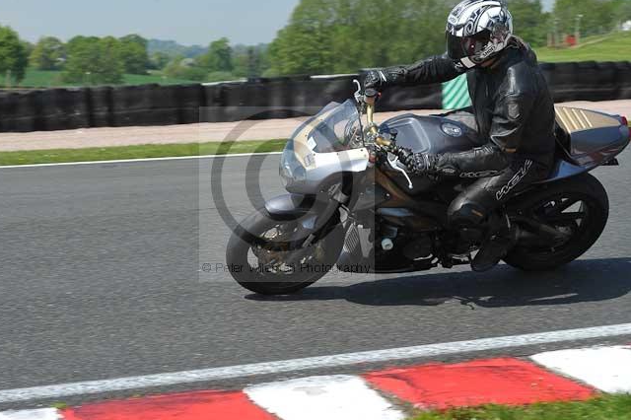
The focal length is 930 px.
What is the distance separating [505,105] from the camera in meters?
5.24

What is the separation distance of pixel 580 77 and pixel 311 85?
581 cm

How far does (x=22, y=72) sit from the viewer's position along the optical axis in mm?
39661

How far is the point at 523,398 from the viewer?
412 centimetres

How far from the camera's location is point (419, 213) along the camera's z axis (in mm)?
5464

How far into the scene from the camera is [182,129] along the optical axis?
17611 millimetres

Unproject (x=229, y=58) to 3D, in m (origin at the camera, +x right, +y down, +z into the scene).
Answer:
(-3.64, -6.38, 39.09)

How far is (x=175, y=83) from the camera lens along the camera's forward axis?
62.5 feet

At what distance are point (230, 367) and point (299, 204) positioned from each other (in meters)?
1.13

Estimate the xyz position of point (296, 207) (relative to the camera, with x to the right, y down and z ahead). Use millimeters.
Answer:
(-110, -14, 5339)

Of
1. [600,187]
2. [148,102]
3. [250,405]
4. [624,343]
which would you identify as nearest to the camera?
[250,405]

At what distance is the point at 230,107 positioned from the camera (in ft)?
61.0

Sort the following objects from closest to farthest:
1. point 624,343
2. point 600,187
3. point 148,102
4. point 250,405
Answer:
point 250,405 < point 624,343 < point 600,187 < point 148,102

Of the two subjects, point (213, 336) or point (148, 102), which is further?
point (148, 102)

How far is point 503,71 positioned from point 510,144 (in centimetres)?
42

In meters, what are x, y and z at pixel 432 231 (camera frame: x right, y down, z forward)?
(0.69, 0.13, 5.55)

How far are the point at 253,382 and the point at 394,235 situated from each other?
1438 mm

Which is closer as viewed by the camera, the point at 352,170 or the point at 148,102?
the point at 352,170

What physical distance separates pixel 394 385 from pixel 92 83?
26536 millimetres

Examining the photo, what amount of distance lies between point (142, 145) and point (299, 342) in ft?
35.6

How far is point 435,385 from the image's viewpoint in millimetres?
4248

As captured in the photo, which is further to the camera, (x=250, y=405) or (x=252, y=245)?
(x=252, y=245)

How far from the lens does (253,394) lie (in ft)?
13.8
